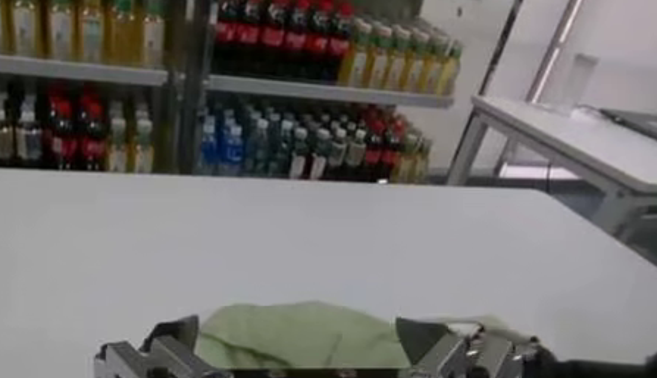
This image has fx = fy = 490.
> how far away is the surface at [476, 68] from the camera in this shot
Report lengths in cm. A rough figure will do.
232 centimeters.
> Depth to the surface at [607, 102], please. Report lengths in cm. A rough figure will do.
309 centimeters or so.
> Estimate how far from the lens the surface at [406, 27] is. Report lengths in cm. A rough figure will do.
The surface at [406, 27] sits about 159 centimeters away.
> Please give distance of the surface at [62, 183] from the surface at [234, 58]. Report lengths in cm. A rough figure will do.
About 87 centimeters apart.
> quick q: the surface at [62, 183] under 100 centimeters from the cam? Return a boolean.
true
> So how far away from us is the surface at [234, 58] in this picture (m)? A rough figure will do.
The surface at [234, 58] sits about 1.33 meters away.
